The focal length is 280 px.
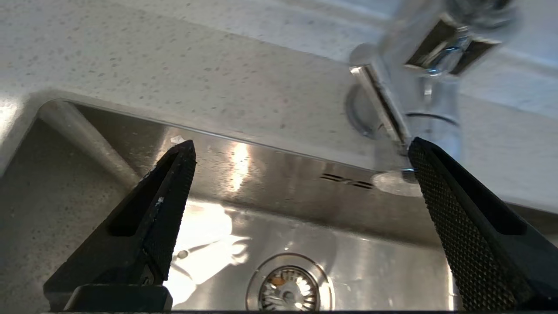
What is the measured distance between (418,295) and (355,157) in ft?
0.988

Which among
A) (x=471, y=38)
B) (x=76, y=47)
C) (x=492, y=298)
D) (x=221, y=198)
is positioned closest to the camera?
(x=492, y=298)

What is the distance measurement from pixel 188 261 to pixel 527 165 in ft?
1.301

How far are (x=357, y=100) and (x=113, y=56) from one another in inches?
7.75

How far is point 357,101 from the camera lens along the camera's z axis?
24.0cm

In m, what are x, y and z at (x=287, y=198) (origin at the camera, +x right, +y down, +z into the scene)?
(0.011, 0.045, 0.339)

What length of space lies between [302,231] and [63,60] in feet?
1.098

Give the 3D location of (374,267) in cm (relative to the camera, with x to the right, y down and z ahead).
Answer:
(14.1, 15.7, 41.6)

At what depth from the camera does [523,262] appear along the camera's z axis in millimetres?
68

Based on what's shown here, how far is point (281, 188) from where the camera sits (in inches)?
12.15

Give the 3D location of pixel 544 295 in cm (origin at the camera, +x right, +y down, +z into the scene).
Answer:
(5.8, 3.0, 6.2)

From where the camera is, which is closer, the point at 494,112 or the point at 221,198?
the point at 494,112

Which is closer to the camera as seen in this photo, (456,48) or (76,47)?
(456,48)

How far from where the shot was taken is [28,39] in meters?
0.205

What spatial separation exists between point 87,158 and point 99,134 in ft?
0.131

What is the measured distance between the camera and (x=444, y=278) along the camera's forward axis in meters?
0.423

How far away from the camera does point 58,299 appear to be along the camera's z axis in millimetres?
61

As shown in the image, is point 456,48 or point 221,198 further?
point 221,198

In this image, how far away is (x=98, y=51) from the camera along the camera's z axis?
215 millimetres

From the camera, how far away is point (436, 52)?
14.3 centimetres

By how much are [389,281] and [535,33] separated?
339 millimetres

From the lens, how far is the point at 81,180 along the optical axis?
28.0 cm

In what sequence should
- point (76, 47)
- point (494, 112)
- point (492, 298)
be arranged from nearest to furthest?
point (492, 298)
point (76, 47)
point (494, 112)
